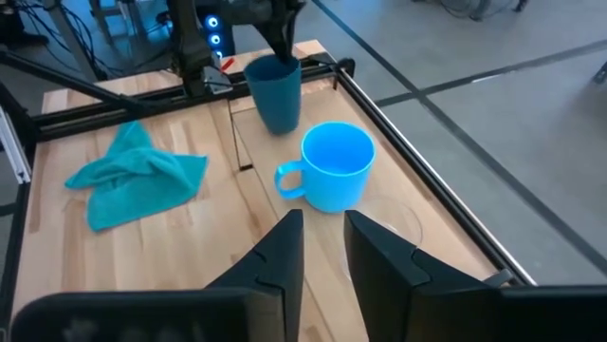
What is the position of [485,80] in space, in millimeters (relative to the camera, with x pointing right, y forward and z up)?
(1429, 2393, 700)

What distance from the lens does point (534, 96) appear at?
226.4cm

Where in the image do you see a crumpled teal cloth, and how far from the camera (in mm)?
[133, 176], 609 mm

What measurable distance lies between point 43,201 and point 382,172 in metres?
0.625

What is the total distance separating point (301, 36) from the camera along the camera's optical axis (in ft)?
9.143

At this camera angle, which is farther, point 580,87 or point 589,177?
point 580,87

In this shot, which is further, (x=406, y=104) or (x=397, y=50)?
(x=397, y=50)

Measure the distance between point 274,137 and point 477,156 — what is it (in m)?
1.750

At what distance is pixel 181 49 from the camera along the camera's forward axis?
0.638 metres

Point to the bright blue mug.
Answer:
(334, 166)

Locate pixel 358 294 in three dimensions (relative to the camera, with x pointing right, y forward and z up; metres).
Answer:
(0.017, 0.093, -0.037)

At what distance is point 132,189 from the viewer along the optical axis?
0.593m

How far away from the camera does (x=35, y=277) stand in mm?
492

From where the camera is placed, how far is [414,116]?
2085 mm

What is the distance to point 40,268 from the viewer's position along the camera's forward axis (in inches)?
19.77

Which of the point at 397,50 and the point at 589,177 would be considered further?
the point at 397,50

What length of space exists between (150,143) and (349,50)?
2311mm

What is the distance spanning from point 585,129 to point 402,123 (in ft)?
4.013

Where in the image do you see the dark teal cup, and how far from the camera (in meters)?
(275,90), 0.421 meters

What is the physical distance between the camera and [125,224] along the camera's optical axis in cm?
55.8
